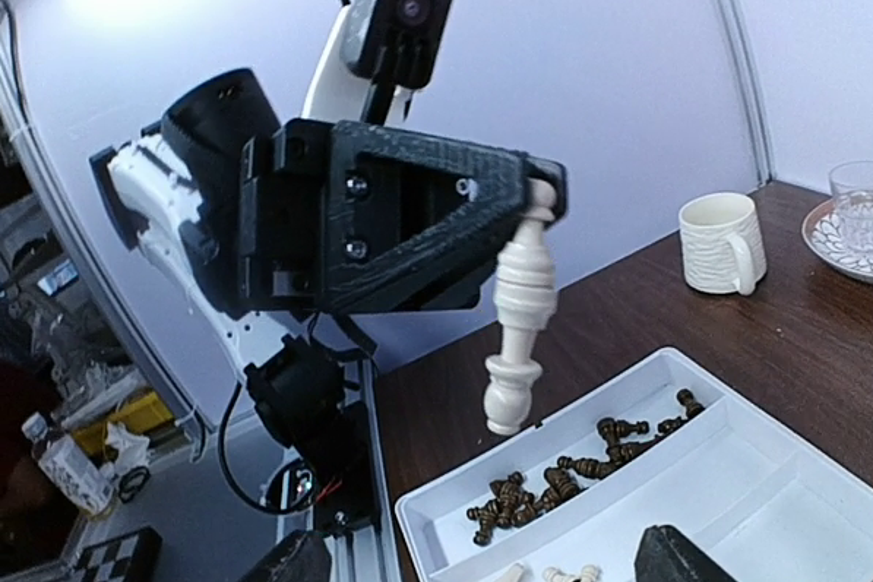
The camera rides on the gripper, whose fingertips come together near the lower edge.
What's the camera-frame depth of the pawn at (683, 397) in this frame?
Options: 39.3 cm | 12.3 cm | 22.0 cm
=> 39.3 cm
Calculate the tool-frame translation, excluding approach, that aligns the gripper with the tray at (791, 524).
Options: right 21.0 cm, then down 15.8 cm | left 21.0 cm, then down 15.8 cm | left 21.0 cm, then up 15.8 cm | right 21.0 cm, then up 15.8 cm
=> right 21.0 cm, then down 15.8 cm
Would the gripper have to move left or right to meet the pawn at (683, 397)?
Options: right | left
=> right
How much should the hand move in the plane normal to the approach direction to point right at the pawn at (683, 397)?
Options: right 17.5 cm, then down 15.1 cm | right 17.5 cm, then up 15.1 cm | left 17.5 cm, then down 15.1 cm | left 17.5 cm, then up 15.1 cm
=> right 17.5 cm, then down 15.1 cm
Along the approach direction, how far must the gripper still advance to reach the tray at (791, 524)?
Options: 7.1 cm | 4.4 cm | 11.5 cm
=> 11.5 cm
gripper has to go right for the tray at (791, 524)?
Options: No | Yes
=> Yes
